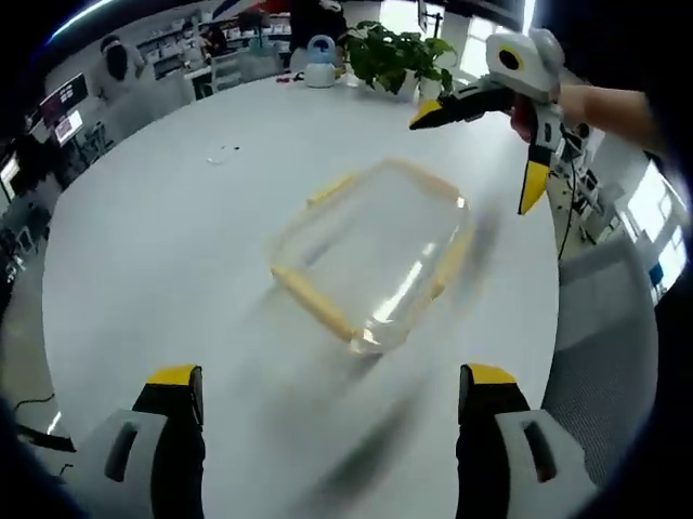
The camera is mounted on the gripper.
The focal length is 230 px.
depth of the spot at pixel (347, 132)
0.404 metres
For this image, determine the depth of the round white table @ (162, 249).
0.215 metres
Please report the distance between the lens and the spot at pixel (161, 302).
0.179 metres
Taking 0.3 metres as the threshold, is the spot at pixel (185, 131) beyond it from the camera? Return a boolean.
true
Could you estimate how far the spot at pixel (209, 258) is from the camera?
0.215 metres
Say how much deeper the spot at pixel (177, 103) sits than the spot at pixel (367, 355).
0.707 metres
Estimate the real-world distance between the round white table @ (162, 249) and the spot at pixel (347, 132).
0.381 metres
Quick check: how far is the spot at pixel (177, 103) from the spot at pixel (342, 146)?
1.385 metres
